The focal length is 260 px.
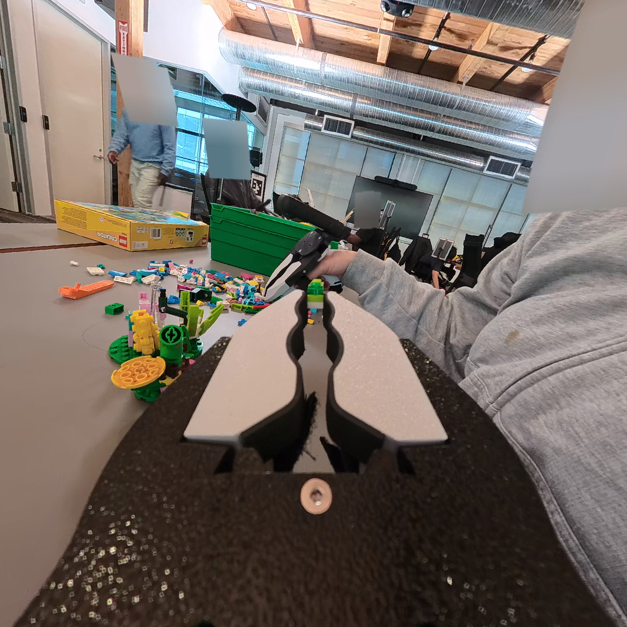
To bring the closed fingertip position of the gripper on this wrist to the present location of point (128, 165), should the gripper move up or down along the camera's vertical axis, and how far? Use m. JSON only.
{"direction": "up", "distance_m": 1.692}

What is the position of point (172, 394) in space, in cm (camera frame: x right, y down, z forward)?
(-3.9, 2.3, 7.3)

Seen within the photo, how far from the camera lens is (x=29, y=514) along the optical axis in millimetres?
123

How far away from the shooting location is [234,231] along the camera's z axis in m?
0.605

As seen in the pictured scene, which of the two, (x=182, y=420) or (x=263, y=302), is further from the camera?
(x=263, y=302)

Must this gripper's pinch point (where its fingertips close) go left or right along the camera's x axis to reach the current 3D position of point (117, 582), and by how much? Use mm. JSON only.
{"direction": "left", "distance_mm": 30}

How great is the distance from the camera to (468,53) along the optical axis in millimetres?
3037

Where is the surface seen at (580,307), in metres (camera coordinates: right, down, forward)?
(0.218, -0.005, 0.215)

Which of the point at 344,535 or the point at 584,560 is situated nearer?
the point at 344,535

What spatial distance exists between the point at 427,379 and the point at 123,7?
171.15 inches

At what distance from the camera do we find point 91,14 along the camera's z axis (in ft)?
11.042

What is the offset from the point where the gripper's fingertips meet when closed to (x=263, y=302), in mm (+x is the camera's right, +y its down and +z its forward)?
(-84, -9, 293)

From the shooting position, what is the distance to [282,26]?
4012 millimetres

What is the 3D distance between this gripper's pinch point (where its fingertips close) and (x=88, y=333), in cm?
25.3

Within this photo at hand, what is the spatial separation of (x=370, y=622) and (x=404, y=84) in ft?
17.159

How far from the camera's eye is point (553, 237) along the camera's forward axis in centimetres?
27.2

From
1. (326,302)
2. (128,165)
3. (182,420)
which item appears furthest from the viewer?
(128,165)

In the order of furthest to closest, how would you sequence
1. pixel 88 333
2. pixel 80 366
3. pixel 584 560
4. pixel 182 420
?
pixel 88 333
pixel 80 366
pixel 584 560
pixel 182 420

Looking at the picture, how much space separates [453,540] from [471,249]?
2.929m

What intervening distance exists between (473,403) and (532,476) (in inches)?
6.66

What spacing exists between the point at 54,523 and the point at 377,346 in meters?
0.169

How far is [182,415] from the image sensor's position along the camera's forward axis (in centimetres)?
6.8

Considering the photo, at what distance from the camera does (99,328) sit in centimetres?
27.3

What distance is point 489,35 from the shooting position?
9.790 ft

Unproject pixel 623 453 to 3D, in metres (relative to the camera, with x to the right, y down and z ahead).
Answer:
(0.166, 0.075, 0.141)

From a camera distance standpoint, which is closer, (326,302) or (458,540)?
(458,540)

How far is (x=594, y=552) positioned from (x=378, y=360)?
0.572 ft
